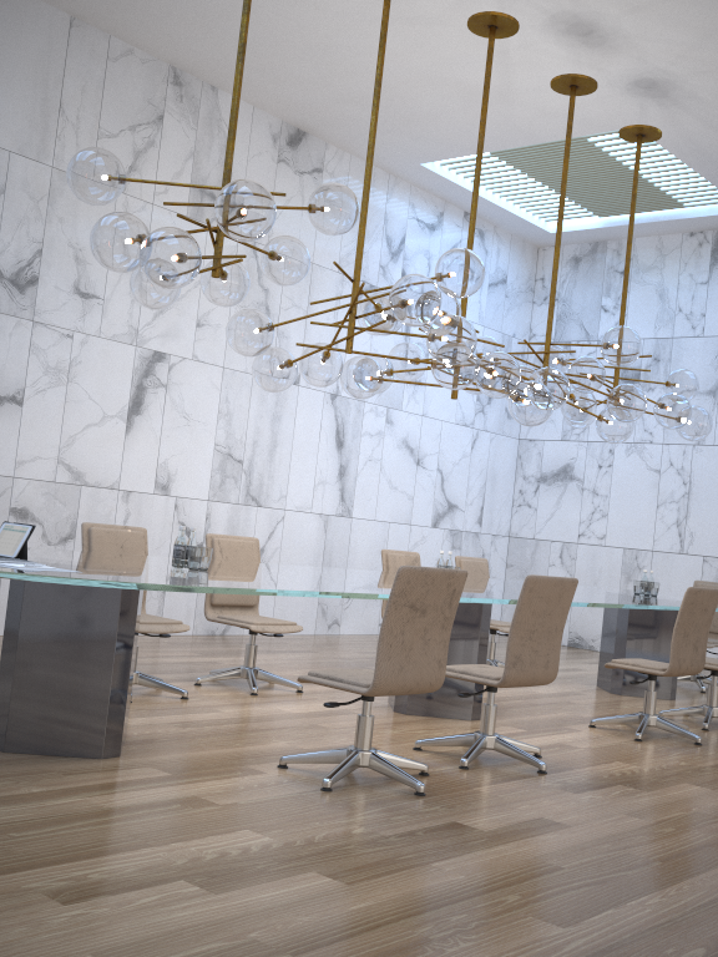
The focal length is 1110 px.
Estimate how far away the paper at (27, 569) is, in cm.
438.5
